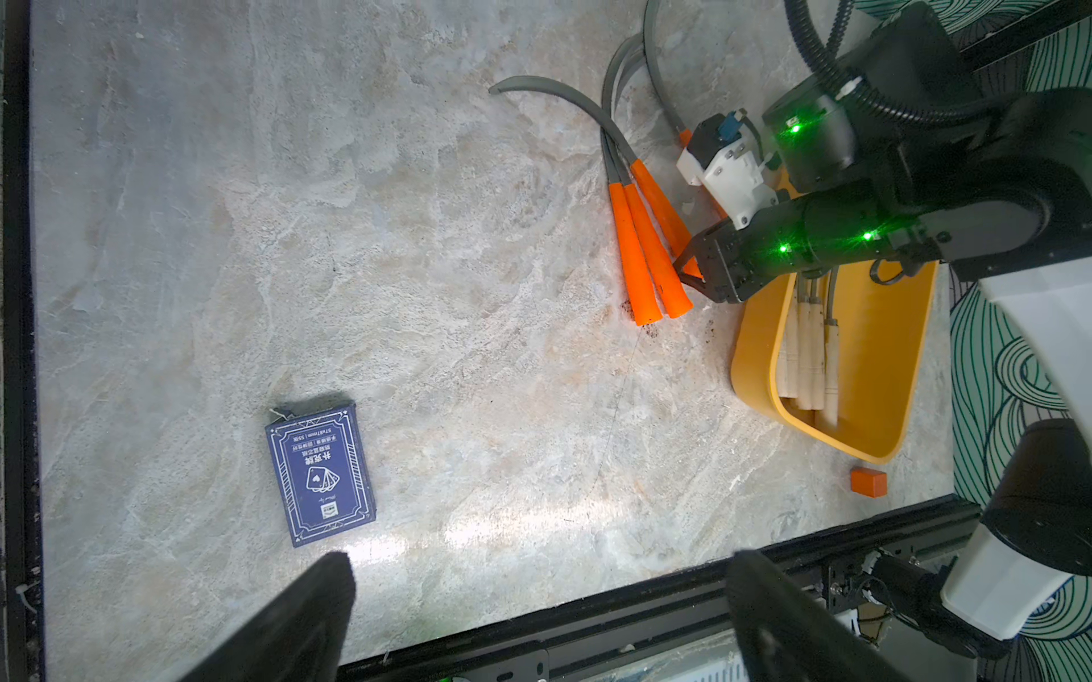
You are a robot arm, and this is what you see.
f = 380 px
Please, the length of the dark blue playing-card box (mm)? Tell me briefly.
About 89 millimeters, I think.

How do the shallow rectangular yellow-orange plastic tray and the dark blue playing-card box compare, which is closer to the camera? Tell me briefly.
The dark blue playing-card box, it seems.

